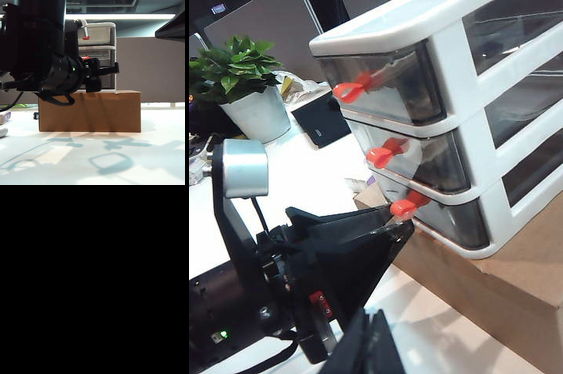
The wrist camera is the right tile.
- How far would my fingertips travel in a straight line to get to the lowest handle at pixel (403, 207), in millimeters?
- 178 mm
